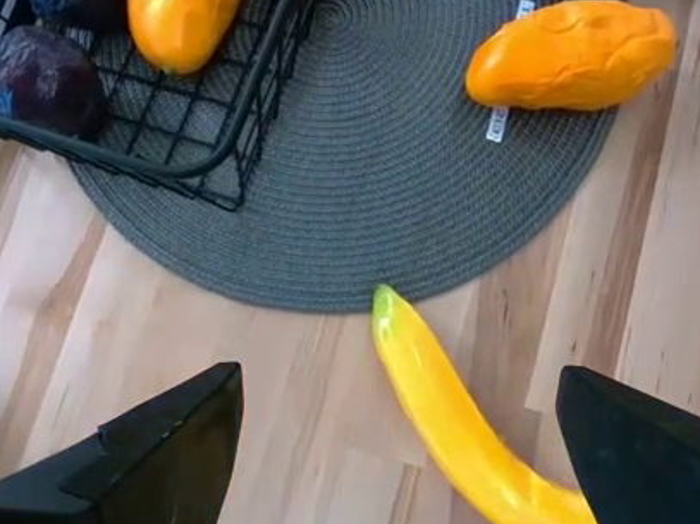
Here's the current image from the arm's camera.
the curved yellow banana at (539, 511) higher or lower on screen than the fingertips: lower
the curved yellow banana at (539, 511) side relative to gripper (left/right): right
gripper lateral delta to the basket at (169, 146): left by 5.0 inches
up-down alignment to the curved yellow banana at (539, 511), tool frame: down by 5.3 inches
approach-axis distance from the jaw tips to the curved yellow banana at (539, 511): 4.8 inches
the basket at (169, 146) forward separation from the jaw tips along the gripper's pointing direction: 10.0 inches
